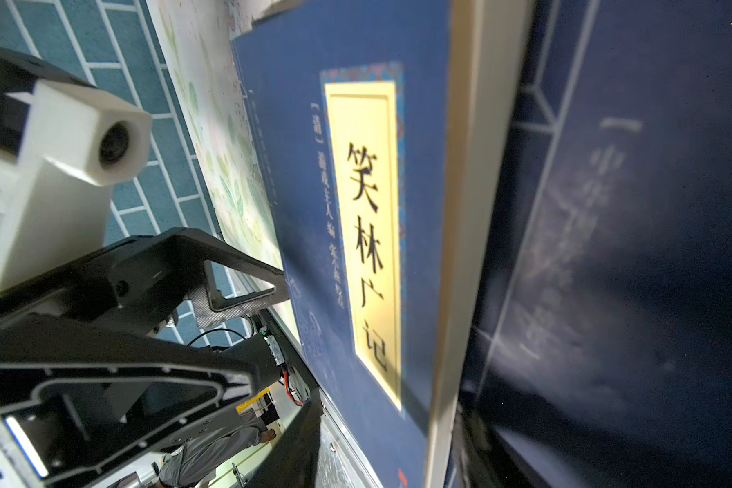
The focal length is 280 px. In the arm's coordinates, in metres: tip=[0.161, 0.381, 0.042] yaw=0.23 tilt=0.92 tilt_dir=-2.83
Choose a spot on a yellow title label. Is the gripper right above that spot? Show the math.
Yellow title label: at (361, 237)
Spot straight below the gripper: (393, 402)
Gap right in the picture ≈ -0.015 m
Gap up in the picture ≈ 0.055 m
Picture right, in the arm's axes = (cos(yaw), sin(yaw)) = (cos(0.23), sin(0.23)) = (0.974, 0.228)
Picture up, in the arm's axes = (-sin(yaw), cos(yaw)) = (-0.228, 0.974)
Move = gap right × picture right + gap up × picture up = -0.015 × (0.974, 0.228) + 0.055 × (-0.228, 0.974) = (-0.027, 0.050) m
Goal = tip + move = (0.161, 0.381) + (-0.027, 0.050) = (0.134, 0.431) m
Length of the move = √((-0.027)² + 0.050²) = 0.057 m
Lined up (within 0.02 m)? 0.057 ≥ 0.02, so no
